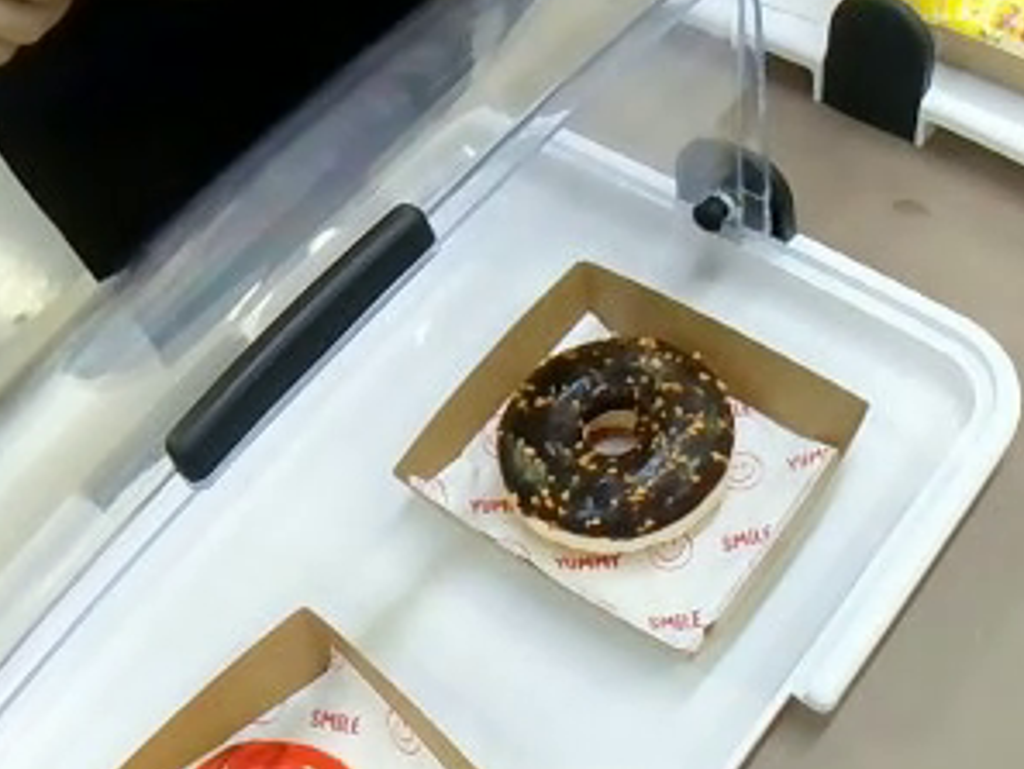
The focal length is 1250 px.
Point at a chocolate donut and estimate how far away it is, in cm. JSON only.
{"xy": [594, 494], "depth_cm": 47.4}
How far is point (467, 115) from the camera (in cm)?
35.6
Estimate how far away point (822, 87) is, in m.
0.60
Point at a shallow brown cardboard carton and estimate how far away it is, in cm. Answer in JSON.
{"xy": [763, 374], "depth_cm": 50.6}
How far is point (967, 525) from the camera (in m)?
0.49
